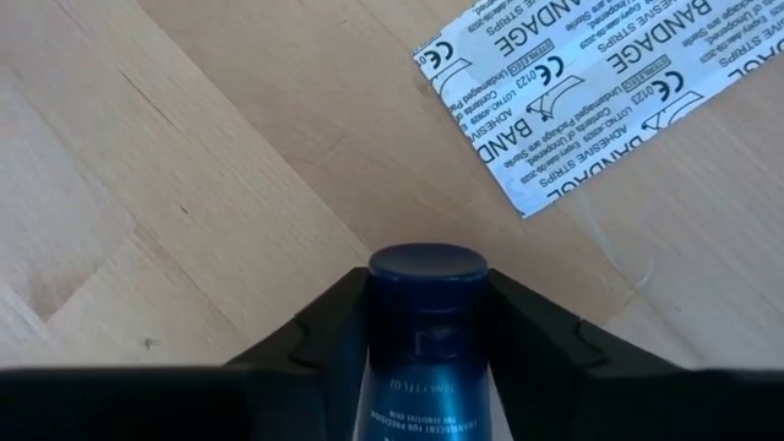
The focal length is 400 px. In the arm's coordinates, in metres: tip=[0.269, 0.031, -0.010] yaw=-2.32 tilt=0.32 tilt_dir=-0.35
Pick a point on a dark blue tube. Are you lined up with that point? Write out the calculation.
Dark blue tube: at (428, 321)
Where the gripper would land: (428, 286)
Error right in the picture ≈ 0.001 m
Error up in the picture ≈ -0.003 m
Picture right, in the arm's axes = (cos(yaw), sin(yaw)) = (cos(-2.32), sin(-2.32)) = (-0.681, -0.732)
Picture up, in the arm's axes = (-sin(yaw), cos(yaw)) = (0.732, -0.681)
Move = error right × picture right + error up × picture up = 0.001 × (-0.681, -0.732) + (-0.003) × (0.732, -0.681) = (-0.003, 0.001) m
New position = tip + move = (0.269, 0.031) + (-0.003, 0.001) = (0.266, 0.032) m
Length of the move = √((-0.003)² + 0.001²) = 0.003 m
Lined up (within 0.02 m)? 0.003 < 0.02, so yes
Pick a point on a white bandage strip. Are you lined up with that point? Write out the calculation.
White bandage strip: at (576, 85)
Where the gripper would land: (428, 286)
Error right in the picture ≈ 0.039 m
Error up in the picture ≈ 0.054 m
Picture right, in the arm's axes = (cos(yaw), sin(yaw)) = (cos(-2.32), sin(-2.32)) = (-0.681, -0.732)
Picture up, in the arm's axes = (-sin(yaw), cos(yaw)) = (0.732, -0.681)
Move = error right × picture right + error up × picture up = 0.039 × (-0.681, -0.732) + 0.054 × (0.732, -0.681) = (0.013, -0.065) m
New position = tip + move = (0.269, 0.031) + (0.013, -0.065) = (0.282, -0.034) m
Length of the move = √(0.013² + (-0.065)²) = 0.066 m
Lined up (within 0.02 m)? 0.066 ≥ 0.02, so no
